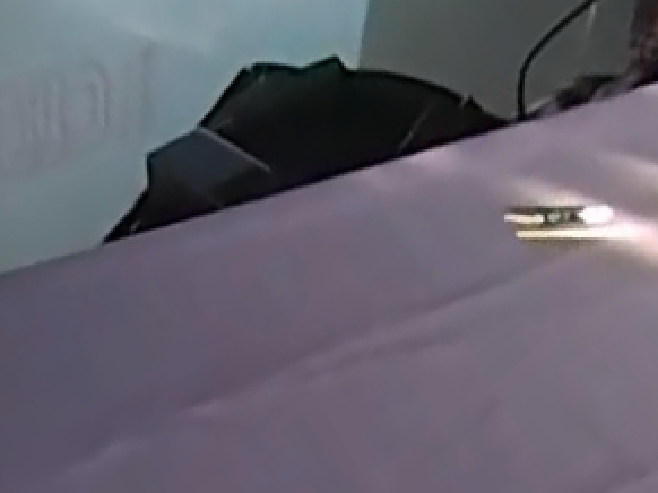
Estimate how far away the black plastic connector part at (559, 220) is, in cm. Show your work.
Edges: (504, 220), (615, 220)
Actual span: about 5.4 cm
Apparent span = 615 - 504 = 111 px
Focal length: about 1310 px
Distance = focal length * actual span / apparent span = 1310 * 5.4 / 111 = 63.7 cm
